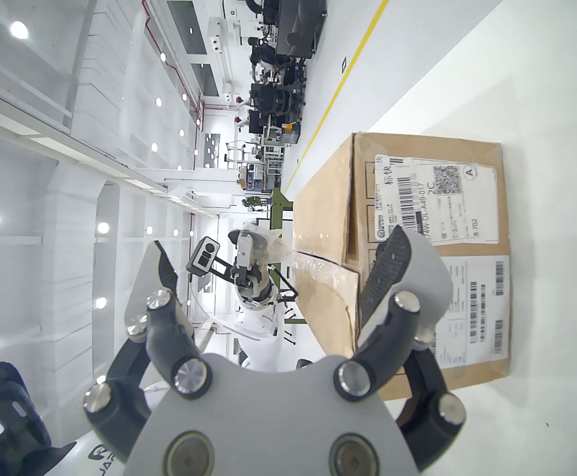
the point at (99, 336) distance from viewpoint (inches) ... 168.6
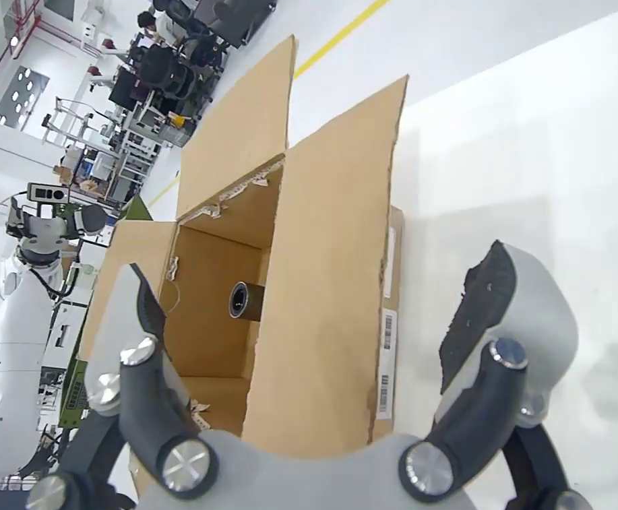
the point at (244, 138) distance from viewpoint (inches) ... 12.6
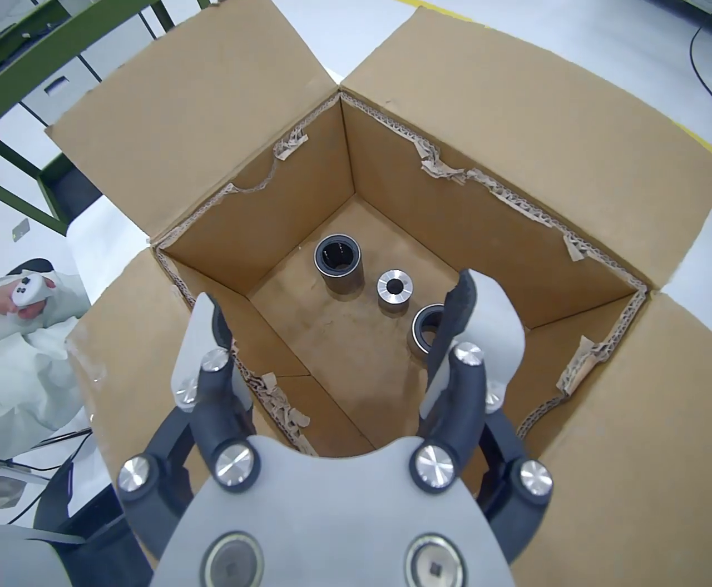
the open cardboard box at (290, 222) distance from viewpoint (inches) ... 12.9
